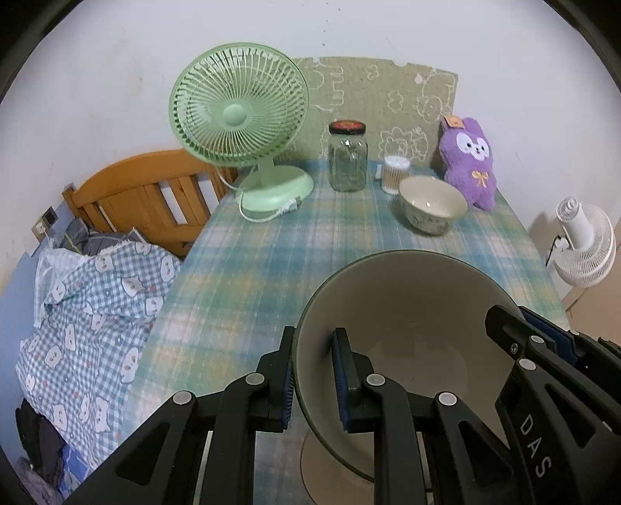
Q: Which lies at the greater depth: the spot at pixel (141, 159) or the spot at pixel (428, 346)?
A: spot at pixel (141, 159)
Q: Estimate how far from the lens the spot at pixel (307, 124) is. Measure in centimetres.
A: 48.6
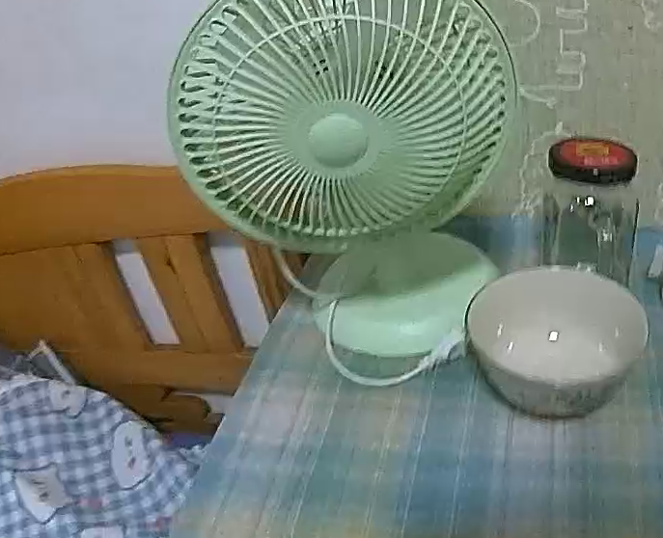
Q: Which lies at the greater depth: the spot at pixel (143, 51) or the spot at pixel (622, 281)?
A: spot at pixel (143, 51)
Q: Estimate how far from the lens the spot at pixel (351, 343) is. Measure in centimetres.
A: 49.6
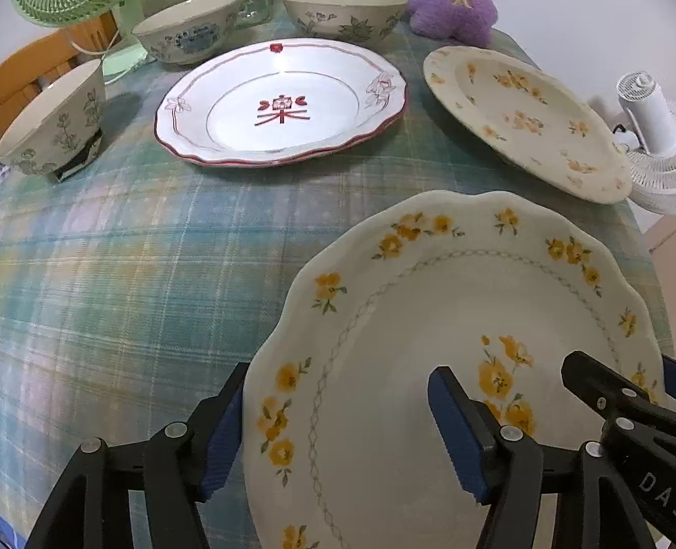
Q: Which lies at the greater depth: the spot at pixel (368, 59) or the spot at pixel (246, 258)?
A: spot at pixel (368, 59)
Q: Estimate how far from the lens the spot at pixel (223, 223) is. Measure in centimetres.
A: 16.8
